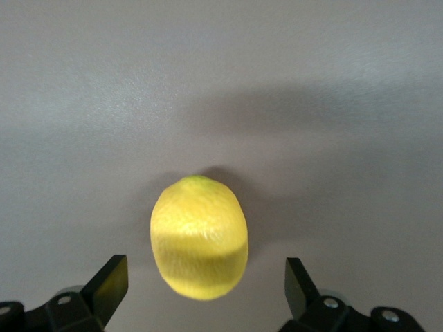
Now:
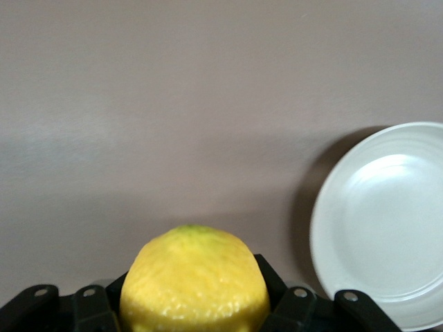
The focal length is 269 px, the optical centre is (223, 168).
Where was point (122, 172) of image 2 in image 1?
[396, 35]
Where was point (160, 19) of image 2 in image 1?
out of view
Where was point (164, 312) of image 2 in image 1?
moved
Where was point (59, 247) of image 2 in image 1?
[314, 143]
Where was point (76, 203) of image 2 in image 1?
[336, 83]
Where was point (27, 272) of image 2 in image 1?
[276, 176]
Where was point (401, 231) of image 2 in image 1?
out of view
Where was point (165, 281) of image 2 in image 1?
moved
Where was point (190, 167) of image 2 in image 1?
out of view
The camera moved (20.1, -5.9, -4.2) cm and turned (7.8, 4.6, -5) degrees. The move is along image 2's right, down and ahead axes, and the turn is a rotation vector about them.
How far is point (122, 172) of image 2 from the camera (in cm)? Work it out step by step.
Match in image 1: (396, 35)
Lens distortion: small
With the camera's turn undone = (396, 35) rotated by (-7.8, -4.6, 5) degrees = (368, 96)
Disparity in x = 368 - 122 = 246 px
Pixels from centre = 368 - 223 = 145 px
Depth = (focal length * move right - pixels from centre * move ahead) / disparity = (269 * 20.1 - 145 * (-4.2)) / 246 = (5406.9 - (-609)) / 246 = 6015.9 / 246 = 24.5 cm
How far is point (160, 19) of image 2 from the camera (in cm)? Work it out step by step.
Match in image 1: out of view, so can't triangulate
Estimated depth ≈ 23.4 cm
